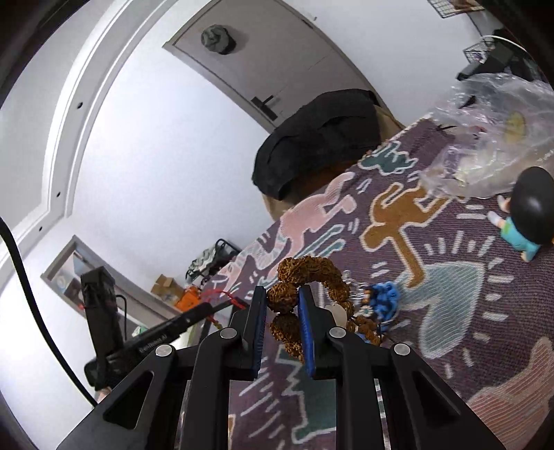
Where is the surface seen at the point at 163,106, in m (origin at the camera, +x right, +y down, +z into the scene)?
(-0.969, -1.090, 1.318)

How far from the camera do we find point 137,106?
4.171 feet

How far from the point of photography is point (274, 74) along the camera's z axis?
1.240 meters

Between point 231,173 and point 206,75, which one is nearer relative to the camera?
point 206,75

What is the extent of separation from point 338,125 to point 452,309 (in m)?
0.569

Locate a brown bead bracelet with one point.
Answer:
[305,273]

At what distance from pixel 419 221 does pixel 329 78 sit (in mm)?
1560

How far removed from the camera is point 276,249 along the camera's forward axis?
0.502m

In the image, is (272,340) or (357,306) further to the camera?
(272,340)

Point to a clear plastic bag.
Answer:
(485, 138)

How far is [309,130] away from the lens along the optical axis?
1.995 ft

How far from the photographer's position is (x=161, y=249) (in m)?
2.161

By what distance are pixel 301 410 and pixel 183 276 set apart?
2549 mm

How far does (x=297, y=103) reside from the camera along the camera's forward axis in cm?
137.8

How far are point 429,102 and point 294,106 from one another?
0.972m

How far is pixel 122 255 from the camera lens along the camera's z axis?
2210 mm

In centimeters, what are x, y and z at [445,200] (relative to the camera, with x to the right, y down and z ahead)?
(22.8, -5.1, 22.6)

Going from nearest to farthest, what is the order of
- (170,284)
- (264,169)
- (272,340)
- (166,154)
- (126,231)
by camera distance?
(272,340)
(264,169)
(166,154)
(126,231)
(170,284)

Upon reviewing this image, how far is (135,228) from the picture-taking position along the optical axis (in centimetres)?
198.3
